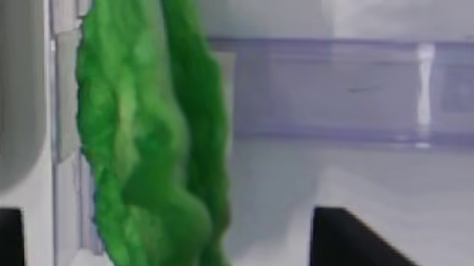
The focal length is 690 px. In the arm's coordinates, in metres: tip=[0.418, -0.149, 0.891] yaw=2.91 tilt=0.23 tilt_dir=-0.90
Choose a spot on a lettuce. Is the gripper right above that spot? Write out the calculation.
Lettuce: pixel (151, 219)
Going straight down, the gripper lands at: (165, 252)
Offset right in the image: about 0.000 m
Offset up in the image: about 0.010 m
Image right, in the arm's axes = (cos(yaw), sin(yaw)) = (cos(2.91), sin(2.91)) = (-0.973, 0.230)
Image up, in the arm's axes = (-sin(yaw), cos(yaw)) = (-0.230, -0.973)
Move = offset right * image right + offset up * image up = 0.000 * (-0.973, 0.230) + 0.010 * (-0.230, -0.973) = (-0.002, -0.010) m
New position = tip + move = (0.418, -0.149) + (-0.002, -0.010) = (0.416, -0.159) m
Distance to move = sqrt((-0.002)^2 + (-0.010)^2) = 0.010 m
Lined up (within 0.02 m)? 0.010 < 0.02, so yes
